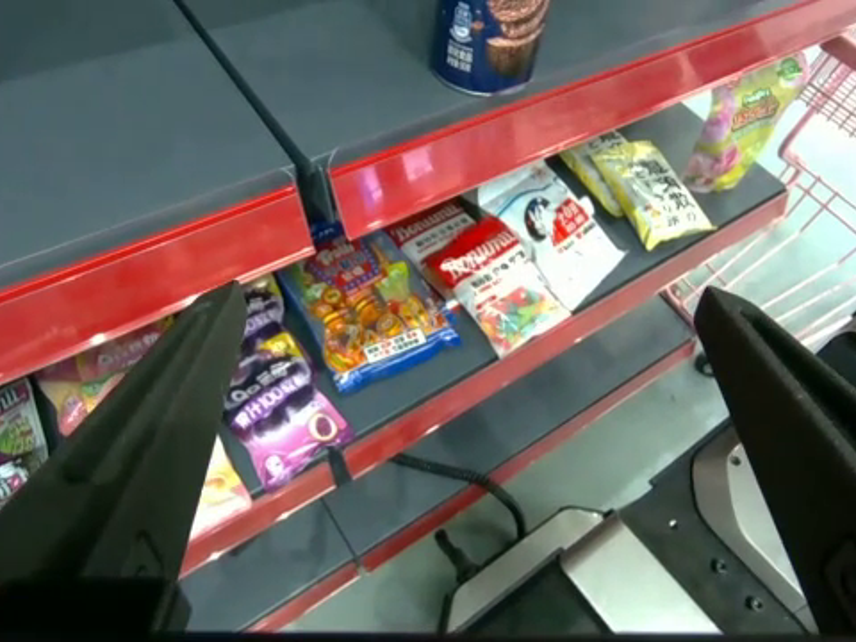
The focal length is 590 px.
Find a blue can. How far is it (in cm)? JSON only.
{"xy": [489, 29], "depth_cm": 31.6}
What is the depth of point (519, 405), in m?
1.175
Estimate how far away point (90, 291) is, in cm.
26.4
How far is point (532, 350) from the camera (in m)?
0.776
